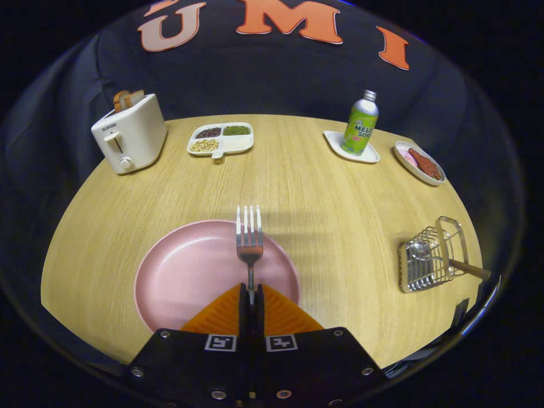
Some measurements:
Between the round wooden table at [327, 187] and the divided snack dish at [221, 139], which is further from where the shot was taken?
the divided snack dish

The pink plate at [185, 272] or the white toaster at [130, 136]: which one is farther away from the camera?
the white toaster

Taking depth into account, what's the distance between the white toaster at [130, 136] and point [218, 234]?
~30.0 centimeters

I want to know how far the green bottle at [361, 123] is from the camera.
~35.6 centimeters

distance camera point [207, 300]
~19.3 centimeters

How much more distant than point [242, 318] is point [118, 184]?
~24.0 centimeters

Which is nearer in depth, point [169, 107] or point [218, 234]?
point [218, 234]

